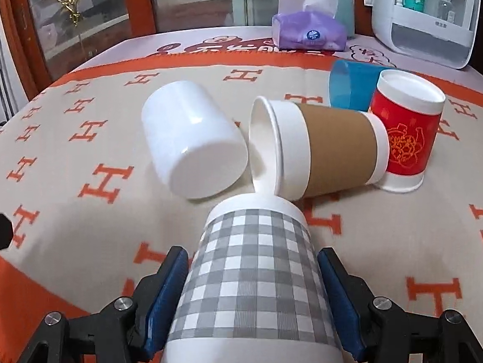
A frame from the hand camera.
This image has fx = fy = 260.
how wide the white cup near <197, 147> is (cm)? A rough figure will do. 6 centimetres
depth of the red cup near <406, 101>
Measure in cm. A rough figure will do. 14 centimetres
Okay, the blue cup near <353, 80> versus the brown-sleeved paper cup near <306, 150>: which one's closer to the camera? the brown-sleeved paper cup
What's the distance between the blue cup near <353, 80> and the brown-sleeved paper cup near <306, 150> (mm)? 118 millimetres
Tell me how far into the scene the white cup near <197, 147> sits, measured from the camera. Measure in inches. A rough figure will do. 6 inches
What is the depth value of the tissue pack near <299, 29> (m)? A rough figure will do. 0.41 metres
